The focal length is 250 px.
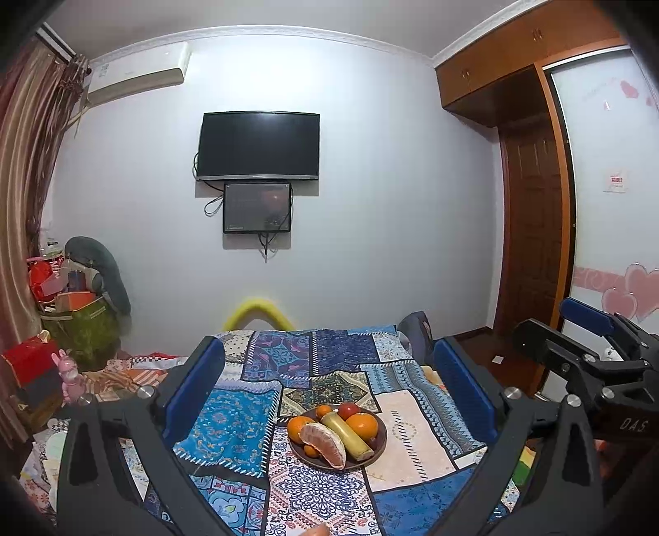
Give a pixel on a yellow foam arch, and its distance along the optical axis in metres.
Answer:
[258,316], 1.486 metres

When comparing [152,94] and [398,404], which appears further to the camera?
[152,94]

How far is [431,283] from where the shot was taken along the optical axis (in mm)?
1817

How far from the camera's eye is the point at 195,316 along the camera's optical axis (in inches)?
54.91

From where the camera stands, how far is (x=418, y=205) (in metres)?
1.693

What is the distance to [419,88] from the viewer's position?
1.570m

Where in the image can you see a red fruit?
(348, 410)

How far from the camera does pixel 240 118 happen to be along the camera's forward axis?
4.071 ft

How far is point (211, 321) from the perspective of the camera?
4.685 feet

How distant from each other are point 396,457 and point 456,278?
1.788 metres

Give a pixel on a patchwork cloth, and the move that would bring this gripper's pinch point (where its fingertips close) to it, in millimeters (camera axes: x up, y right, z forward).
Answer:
[231,429], offset (-290, -197, 268)

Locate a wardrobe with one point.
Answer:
(611, 226)

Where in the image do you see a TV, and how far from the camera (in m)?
(258, 146), 1.298 m

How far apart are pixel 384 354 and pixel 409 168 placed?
1.367 metres

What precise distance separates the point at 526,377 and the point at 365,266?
4.893ft

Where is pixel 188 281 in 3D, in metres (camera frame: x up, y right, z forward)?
(-0.097, -0.857, 1.360)

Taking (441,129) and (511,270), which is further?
(511,270)

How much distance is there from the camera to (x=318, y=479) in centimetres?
31.6

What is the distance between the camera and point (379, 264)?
5.497ft

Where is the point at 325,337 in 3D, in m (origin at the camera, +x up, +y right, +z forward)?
(-0.247, -0.016, 0.852)

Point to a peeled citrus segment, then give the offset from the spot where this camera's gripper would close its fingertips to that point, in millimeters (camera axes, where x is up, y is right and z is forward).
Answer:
[323, 443], offset (-264, -11, 219)

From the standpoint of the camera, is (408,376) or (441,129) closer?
(408,376)

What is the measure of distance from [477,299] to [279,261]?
5.689ft
